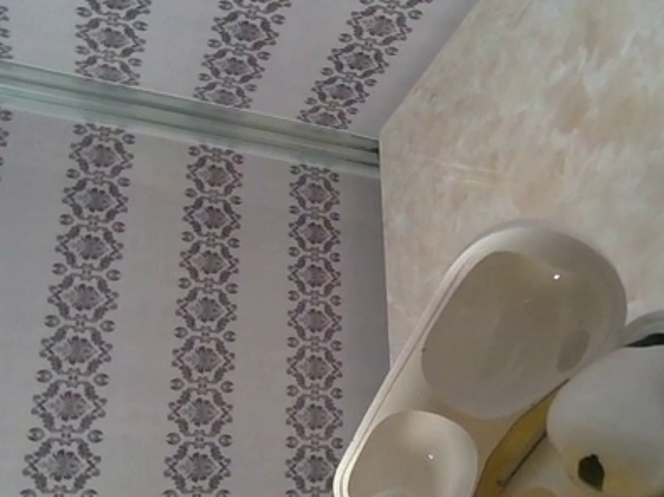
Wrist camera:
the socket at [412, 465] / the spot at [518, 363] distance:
2.6 cm
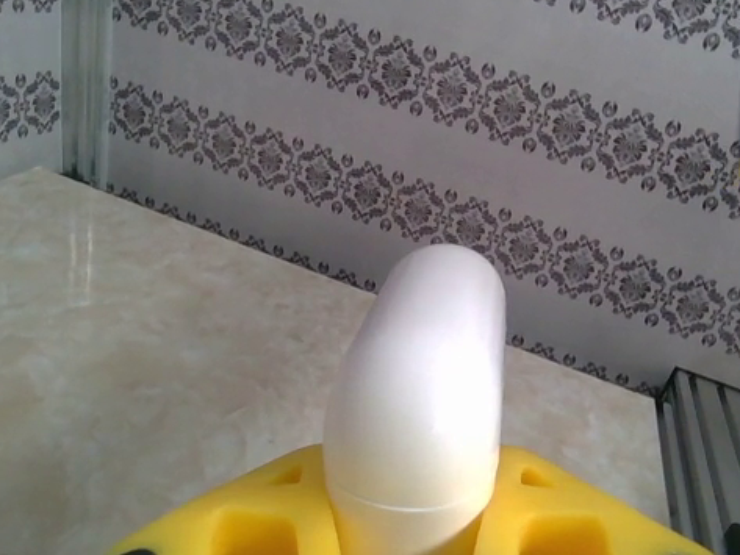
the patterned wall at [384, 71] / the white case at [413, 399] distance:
58.9 cm
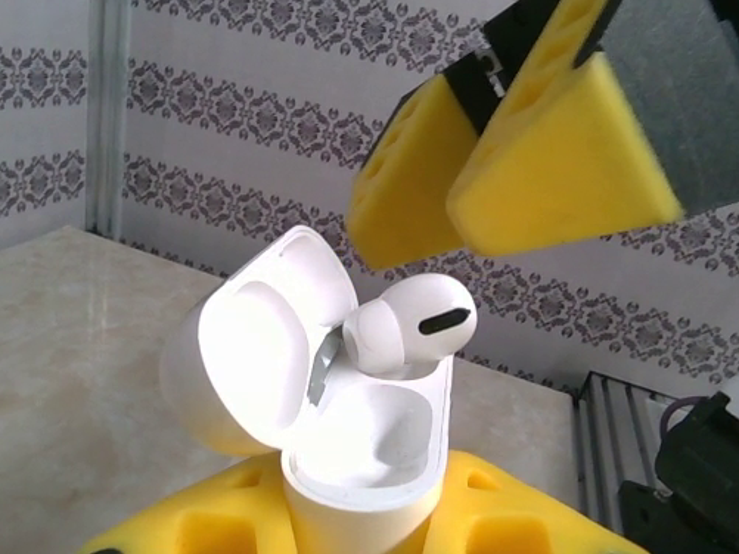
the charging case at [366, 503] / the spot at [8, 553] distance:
39.1 cm
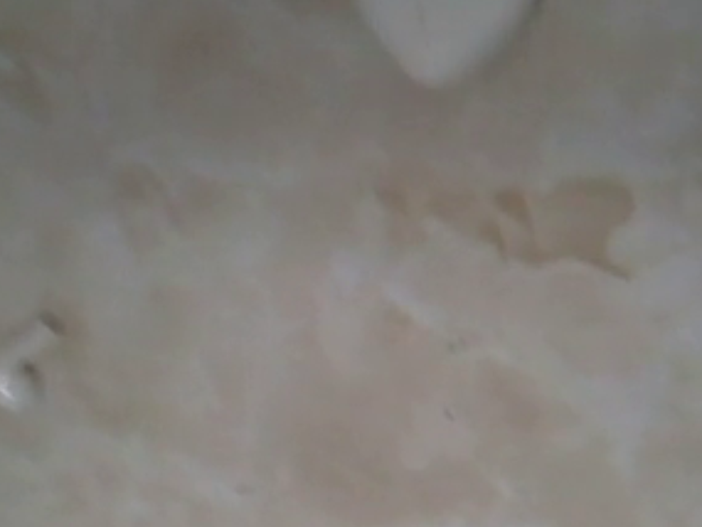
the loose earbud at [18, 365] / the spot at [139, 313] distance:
5.2 cm
